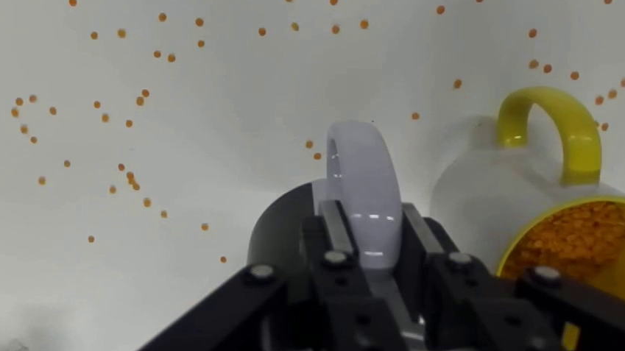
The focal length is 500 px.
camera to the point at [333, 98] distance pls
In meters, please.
0.293 meters
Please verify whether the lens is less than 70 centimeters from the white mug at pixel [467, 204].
yes
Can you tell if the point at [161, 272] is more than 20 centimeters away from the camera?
yes
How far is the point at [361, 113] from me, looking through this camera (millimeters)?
297 millimeters
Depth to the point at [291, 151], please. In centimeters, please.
30.1 centimeters
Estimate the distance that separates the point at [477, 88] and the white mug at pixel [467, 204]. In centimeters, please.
7.1 centimeters
